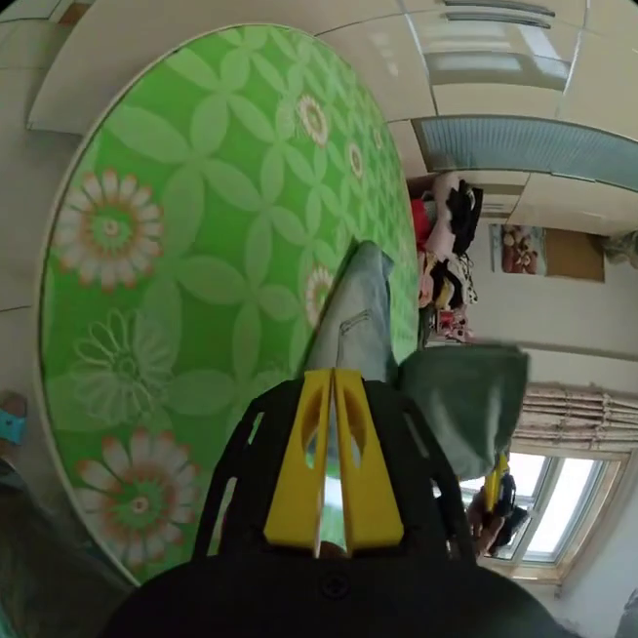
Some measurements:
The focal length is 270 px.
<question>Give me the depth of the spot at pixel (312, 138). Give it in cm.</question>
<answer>approximately 29.6 cm</answer>
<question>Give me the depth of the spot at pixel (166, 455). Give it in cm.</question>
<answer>approximately 13.8 cm</answer>
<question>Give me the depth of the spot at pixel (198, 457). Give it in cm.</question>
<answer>approximately 16.0 cm</answer>
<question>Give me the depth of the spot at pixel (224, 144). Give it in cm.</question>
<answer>approximately 18.1 cm</answer>
